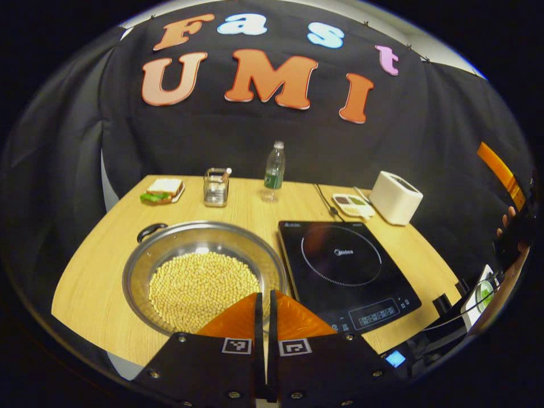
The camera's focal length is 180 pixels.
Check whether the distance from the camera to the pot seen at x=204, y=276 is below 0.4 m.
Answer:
Yes
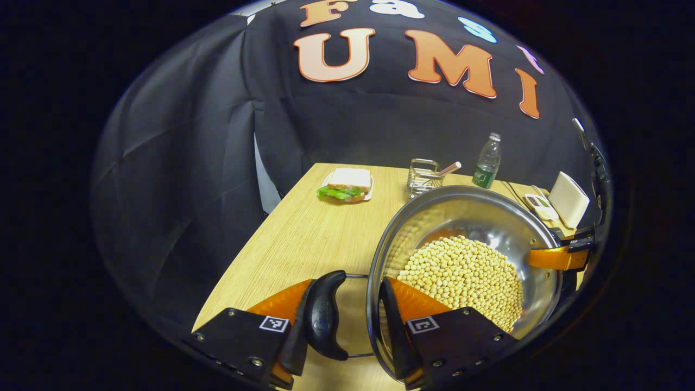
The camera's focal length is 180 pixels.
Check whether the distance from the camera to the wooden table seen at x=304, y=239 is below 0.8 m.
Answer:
Yes
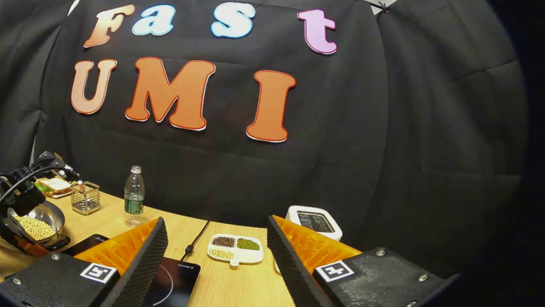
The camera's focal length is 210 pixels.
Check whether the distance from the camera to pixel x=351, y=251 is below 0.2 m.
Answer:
Yes
